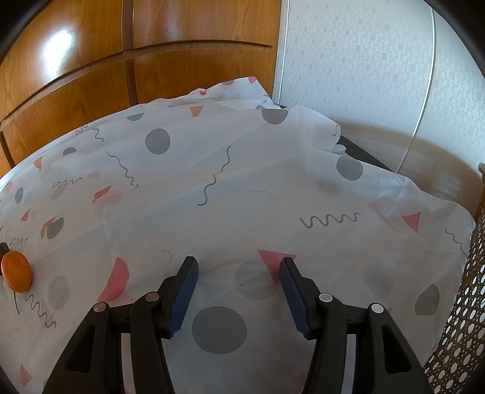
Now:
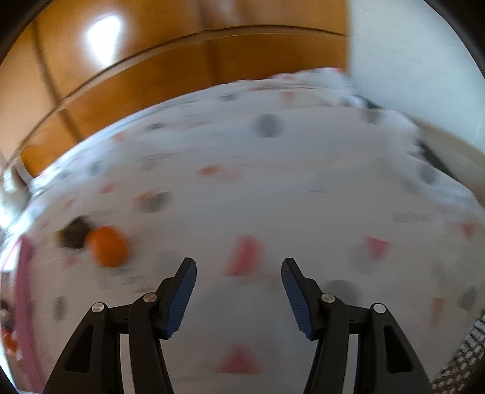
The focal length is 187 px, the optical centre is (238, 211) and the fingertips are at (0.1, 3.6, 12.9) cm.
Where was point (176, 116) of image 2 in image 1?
[87, 140]
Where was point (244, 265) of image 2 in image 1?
[116, 289]
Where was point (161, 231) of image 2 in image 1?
[54, 257]
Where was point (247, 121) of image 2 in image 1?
[143, 138]
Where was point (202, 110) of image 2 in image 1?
[109, 131]
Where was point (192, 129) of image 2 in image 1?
[94, 152]
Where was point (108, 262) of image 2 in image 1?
[16, 287]
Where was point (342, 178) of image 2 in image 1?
[238, 186]
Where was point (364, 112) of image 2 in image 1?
[270, 113]
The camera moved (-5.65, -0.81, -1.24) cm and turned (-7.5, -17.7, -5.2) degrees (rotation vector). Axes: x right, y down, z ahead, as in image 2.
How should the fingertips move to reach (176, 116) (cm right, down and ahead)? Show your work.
Match in image 1: (87, 140)
Lens distortion: too large to triangulate
Depth by eye ~ 26.7 cm
Right of the camera ~ -10.1 cm
Down from the camera ~ -15.6 cm
Offset = (right, down, depth) - fingertips = (-10.1, -15.6, 26.7) - (0.1, 3.6, 12.9) = (-10.2, -19.2, 13.8) cm
Between the fingers? no
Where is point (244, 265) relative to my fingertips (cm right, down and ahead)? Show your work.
Match in image 1: (116, 289)
Lens distortion: too large to triangulate
Depth by eye ~ 13.6 cm
Right of the camera = (x - centre x) * depth / focal length = (244 - 238) * 13.6 / 187 = 0.4 cm
Down from the camera = (y - centre y) * depth / focal length = (265 - 211) * 13.6 / 187 = 3.9 cm
Offset = (right, down, depth) - fingertips = (0.4, 3.9, 13.6) - (0.1, 3.6, 12.9) = (0.3, 0.3, 0.7) cm
Between the fingers? maybe
